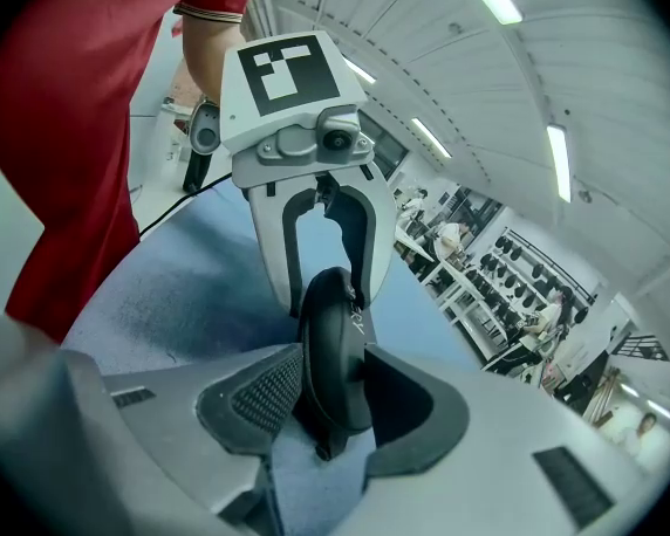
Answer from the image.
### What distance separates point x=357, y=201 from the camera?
Roughly 0.133 meters

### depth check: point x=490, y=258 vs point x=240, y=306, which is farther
Point x=490, y=258

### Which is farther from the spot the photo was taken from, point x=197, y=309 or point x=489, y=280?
Point x=489, y=280

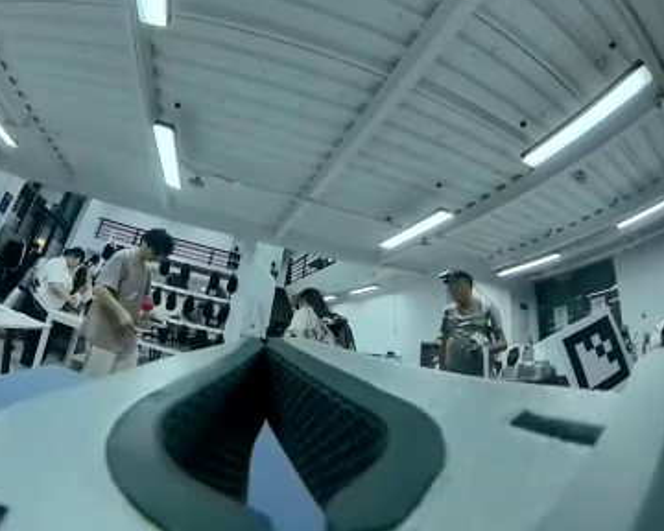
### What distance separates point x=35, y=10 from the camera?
Roughly 0.793 meters

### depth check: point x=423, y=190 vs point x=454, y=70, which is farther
Point x=423, y=190

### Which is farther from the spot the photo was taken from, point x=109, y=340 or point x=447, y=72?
Point x=447, y=72

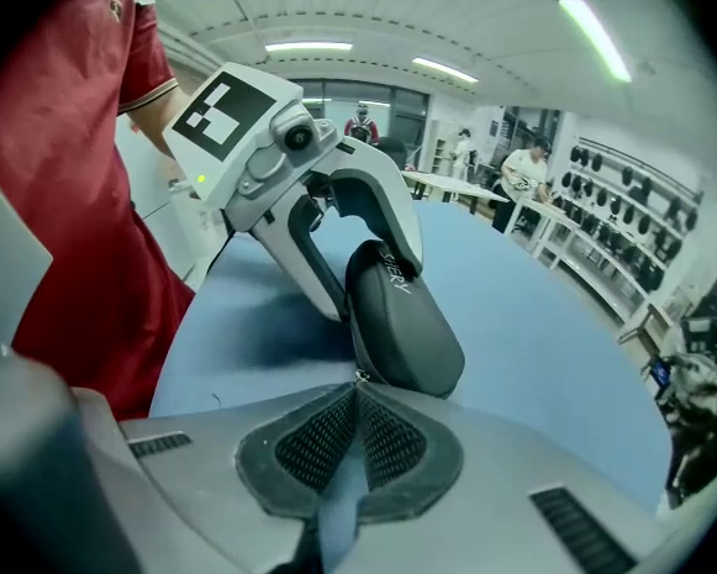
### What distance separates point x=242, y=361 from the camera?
Roughly 0.145 meters

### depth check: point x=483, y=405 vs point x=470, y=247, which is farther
Point x=470, y=247

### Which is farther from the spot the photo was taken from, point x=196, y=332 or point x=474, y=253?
Point x=474, y=253

